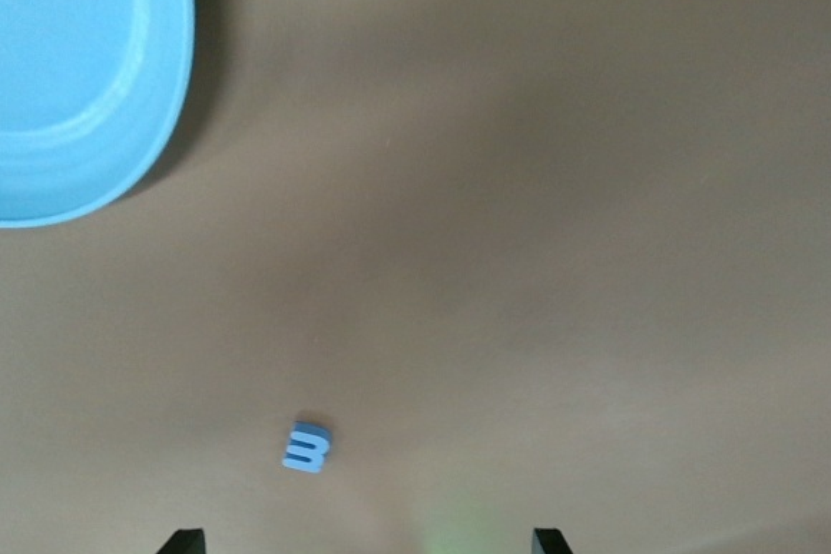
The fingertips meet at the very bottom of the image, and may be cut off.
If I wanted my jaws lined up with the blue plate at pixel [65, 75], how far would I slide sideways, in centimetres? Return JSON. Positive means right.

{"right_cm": -11.6}

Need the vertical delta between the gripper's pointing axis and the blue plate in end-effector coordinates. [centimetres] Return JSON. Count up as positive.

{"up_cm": 15.3}

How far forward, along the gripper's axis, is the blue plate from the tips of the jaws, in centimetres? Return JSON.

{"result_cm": 5.3}

